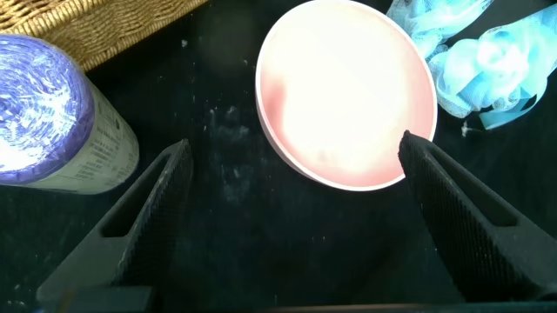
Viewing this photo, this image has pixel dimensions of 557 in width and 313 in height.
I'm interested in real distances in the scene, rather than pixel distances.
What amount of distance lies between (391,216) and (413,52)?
0.154 m

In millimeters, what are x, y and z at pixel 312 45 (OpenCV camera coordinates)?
(33, -94, 241)

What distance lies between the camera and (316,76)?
0.262 metres

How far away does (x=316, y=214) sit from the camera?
0.258 m

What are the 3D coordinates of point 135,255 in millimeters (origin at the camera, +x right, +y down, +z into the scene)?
(-33, 24, 68)

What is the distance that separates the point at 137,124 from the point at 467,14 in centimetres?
28.9

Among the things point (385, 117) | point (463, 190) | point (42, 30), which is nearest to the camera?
point (463, 190)

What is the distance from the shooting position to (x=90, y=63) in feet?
0.721

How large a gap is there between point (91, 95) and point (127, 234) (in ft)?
0.286

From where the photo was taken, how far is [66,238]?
0.203 metres

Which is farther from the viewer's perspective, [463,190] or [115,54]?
[115,54]

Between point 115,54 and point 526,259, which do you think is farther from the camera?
point 115,54

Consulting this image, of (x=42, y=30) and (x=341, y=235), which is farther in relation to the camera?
(x=341, y=235)

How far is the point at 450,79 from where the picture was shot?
251 mm

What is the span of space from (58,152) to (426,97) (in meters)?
0.249

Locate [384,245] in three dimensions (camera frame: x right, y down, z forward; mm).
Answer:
(108, 87, 271)

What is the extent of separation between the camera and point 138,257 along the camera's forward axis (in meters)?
0.069

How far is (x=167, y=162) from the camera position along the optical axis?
0.313 ft

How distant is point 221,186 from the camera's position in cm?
24.0

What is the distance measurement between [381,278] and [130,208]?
255 millimetres

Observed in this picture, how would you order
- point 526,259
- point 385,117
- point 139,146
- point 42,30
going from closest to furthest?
point 526,259 < point 42,30 < point 139,146 < point 385,117

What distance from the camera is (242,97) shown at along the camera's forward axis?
258 mm

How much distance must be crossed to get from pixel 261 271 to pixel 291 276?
0.088 feet
